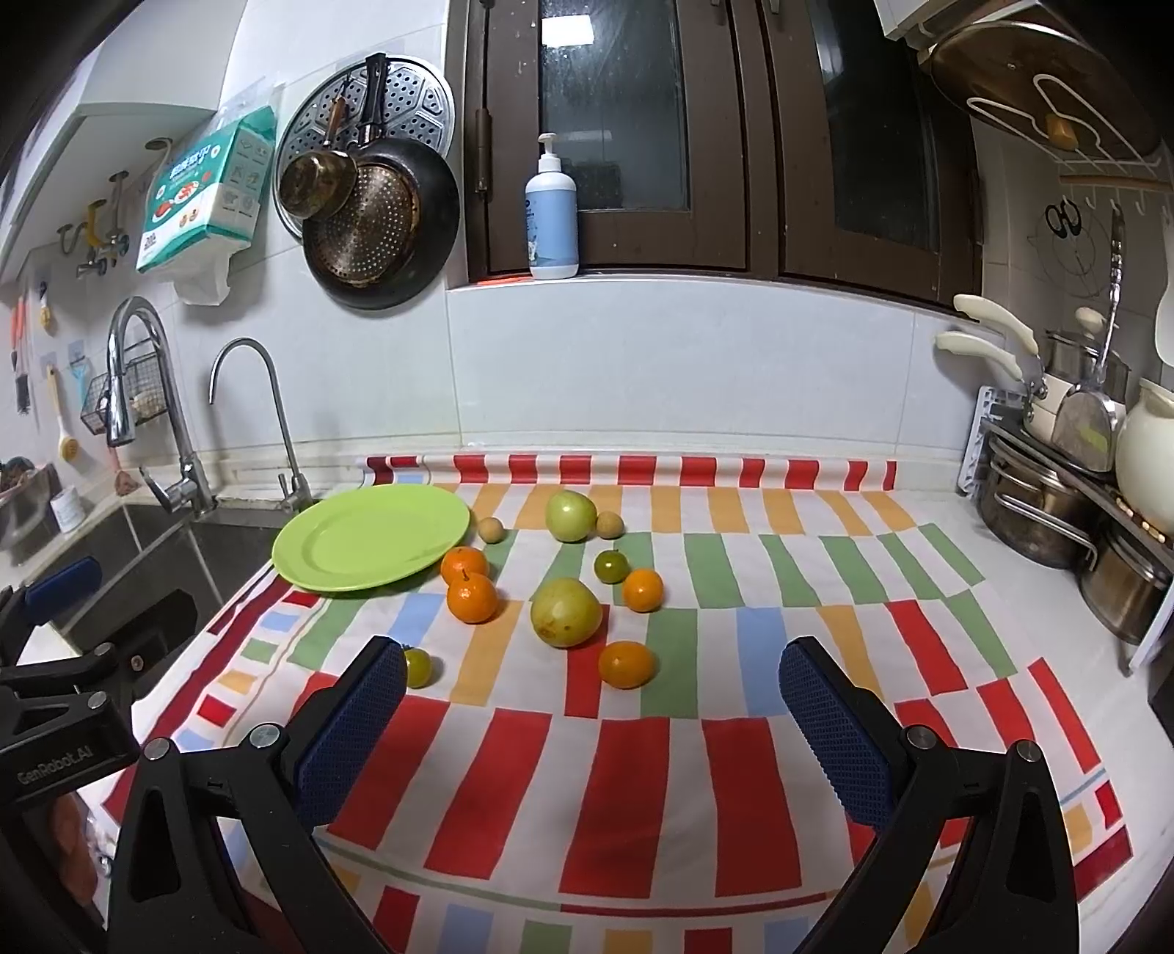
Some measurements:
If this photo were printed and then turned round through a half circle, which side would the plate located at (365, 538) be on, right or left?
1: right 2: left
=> 1
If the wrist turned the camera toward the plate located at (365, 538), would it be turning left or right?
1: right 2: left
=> 2
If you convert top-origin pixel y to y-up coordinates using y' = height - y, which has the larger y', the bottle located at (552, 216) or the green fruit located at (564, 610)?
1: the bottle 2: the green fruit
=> 1
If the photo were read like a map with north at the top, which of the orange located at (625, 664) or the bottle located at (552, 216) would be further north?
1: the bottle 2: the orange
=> 1
